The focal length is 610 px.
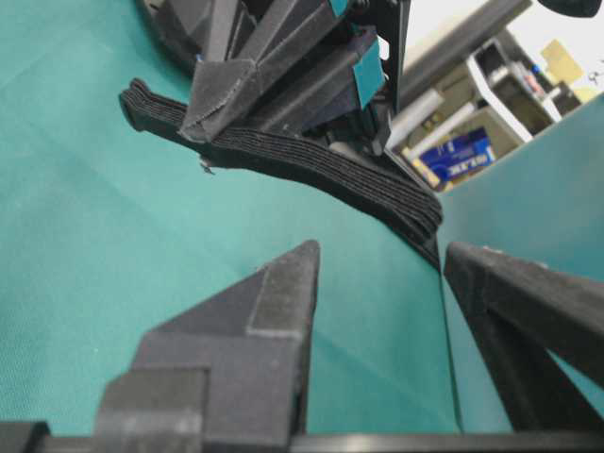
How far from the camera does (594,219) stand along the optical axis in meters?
0.659

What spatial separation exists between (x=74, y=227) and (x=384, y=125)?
225 millimetres

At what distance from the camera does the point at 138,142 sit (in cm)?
51.4

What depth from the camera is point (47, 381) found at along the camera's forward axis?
0.327m

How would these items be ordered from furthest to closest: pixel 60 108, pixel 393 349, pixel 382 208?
pixel 393 349 → pixel 60 108 → pixel 382 208

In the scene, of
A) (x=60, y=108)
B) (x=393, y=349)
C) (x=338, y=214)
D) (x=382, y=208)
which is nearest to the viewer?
(x=382, y=208)

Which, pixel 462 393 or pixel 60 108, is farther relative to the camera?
pixel 462 393

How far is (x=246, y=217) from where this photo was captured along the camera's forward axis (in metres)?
0.564

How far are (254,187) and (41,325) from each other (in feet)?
0.975

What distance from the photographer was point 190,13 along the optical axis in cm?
62.3

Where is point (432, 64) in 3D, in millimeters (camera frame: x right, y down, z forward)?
(552, -700, 2524)

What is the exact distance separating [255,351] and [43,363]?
0.288 m

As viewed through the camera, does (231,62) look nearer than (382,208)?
No

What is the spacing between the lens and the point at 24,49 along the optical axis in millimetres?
479

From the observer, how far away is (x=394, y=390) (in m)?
0.569

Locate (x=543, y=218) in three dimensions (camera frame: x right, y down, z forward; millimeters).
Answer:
(288, -19, 723)

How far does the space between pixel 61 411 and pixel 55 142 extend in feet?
0.677

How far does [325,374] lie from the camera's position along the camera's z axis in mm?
507

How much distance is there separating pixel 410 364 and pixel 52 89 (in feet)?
1.359

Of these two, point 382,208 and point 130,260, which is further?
point 130,260

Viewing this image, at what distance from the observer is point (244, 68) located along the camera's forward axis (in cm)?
20.7

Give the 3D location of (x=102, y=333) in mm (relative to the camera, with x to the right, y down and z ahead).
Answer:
(-119, 60, 371)

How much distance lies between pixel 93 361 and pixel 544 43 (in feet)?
9.063
